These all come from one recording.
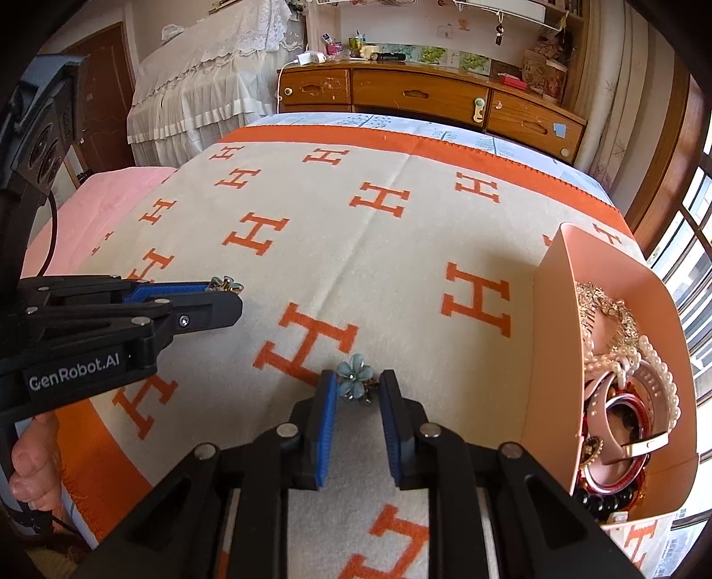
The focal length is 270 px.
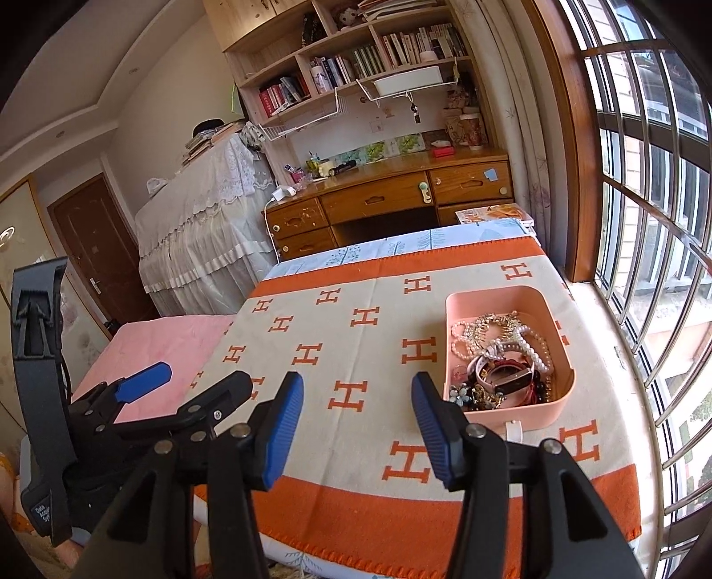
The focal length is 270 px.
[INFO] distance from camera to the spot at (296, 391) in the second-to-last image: 0.13 meters
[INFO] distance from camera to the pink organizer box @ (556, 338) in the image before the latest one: 0.11 meters
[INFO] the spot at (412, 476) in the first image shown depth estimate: 0.06 meters
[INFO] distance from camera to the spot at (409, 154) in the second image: 1.34 meters
